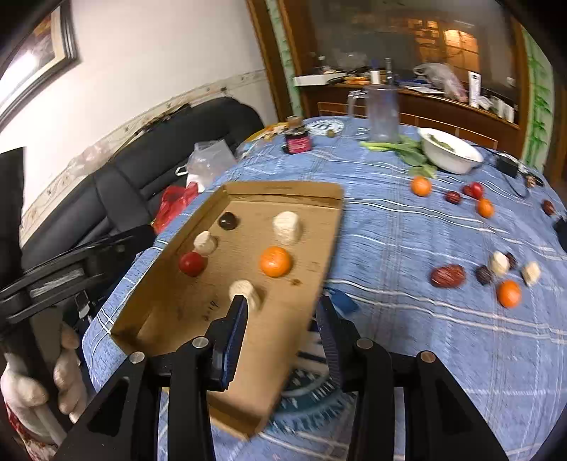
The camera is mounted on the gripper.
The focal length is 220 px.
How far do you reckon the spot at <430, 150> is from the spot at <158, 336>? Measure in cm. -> 53.4 centimeters.
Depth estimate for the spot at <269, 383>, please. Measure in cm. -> 16.4 centimeters.
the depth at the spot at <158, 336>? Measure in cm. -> 21.3 centimeters.
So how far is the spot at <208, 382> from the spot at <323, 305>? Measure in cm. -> 6.8 centimeters.
